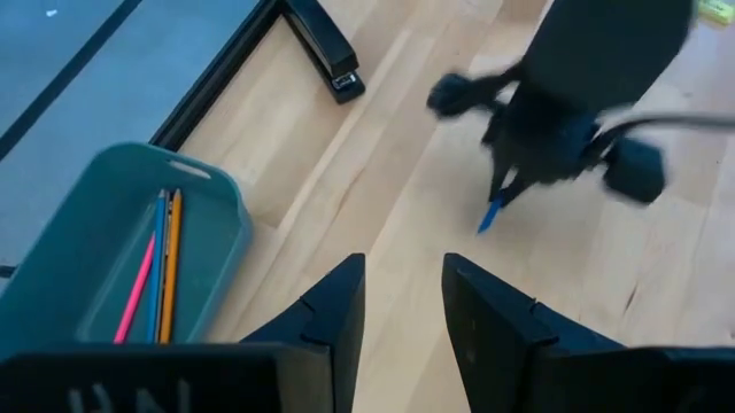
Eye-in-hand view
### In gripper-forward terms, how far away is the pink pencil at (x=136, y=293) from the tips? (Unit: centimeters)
about 20.7 centimeters

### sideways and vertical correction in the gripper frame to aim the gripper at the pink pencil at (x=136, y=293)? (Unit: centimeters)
left: 23.5 centimeters, down: 13.9 centimeters

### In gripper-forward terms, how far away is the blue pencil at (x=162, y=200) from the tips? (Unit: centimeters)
about 26.0 centimeters

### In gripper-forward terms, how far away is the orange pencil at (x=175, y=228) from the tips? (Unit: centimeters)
about 24.4 centimeters

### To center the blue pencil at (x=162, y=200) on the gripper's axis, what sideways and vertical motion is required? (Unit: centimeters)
left: 22.3 centimeters, down: 6.3 centimeters

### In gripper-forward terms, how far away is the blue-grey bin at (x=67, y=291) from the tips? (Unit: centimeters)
about 18.7 centimeters

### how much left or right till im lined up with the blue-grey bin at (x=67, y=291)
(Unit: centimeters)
left: 28.3 centimeters

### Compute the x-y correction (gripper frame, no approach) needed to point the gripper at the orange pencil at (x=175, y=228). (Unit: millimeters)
left: 207 millimeters, down: 88 millimeters

